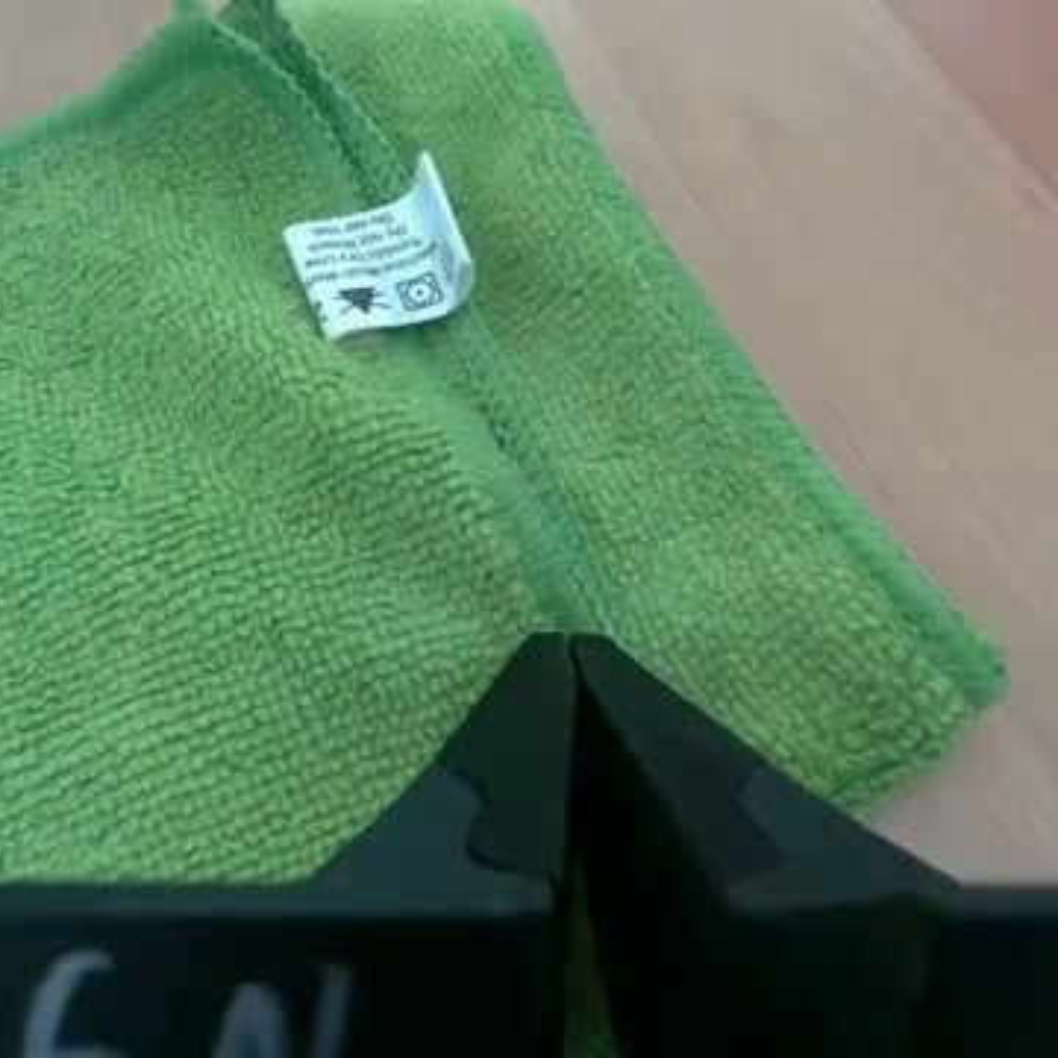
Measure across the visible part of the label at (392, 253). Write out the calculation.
Physical size ≈ 2.1 cm
Edges: (307, 290), (455, 226)
Size in pixels = √((455 − 307)² + (290 − 226)²) = 161 px
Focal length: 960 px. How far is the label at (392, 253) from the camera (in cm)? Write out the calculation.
Depth = focal length × physical size ÷ size in pixels = 960 × 2.1 ÷ 161 = 12.5 cm
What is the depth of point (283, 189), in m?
0.134
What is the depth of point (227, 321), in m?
0.125
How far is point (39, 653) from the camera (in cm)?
11.2
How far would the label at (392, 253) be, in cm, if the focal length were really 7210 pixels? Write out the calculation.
Depth = focal length × physical size ÷ size in pixels = 7210 × 2.1 ÷ 161 = 94.0 cm
